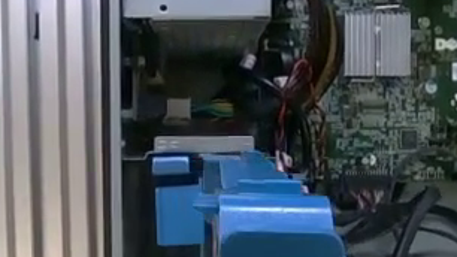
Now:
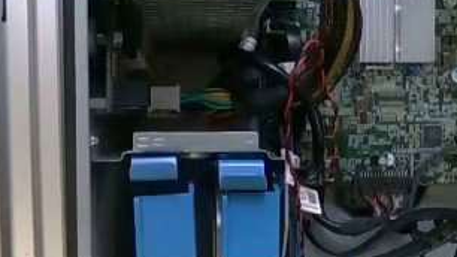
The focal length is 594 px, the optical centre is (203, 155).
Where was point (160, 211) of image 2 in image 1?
[175, 199]
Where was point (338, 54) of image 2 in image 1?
[323, 71]
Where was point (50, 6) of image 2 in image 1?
[76, 27]
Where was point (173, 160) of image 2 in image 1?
[186, 159]
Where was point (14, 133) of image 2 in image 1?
[45, 137]
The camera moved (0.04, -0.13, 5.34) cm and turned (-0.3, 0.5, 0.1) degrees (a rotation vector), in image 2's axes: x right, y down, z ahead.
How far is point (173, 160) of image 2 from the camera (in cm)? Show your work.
Same point in image 1: (186, 159)
Lens distortion: small
Corrected for the turn = (186, 159) rotated by (0.3, -0.5, -0.1) degrees = (181, 156)
Shift in x = 181 - 173 = 8 px, too small to triangulate
Depth ≈ 20.5 cm
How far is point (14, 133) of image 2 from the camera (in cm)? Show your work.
Same point in image 1: (45, 137)
Lens distortion: small
Corrected for the turn = (45, 137) rotated by (0.3, -0.5, -0.1) degrees = (39, 134)
Shift in x = 39 - 14 = 25 px
Pixels from centre = 39 - 203 = -164 px
Depth = (focal length × move right - pixels from centre × move ahead) / shift = (594 × 0.04 - (-164) × 5.34) / 25 = (23.76 - (-875.76)) / 25 = 899.52 / 25 = 36.0 cm
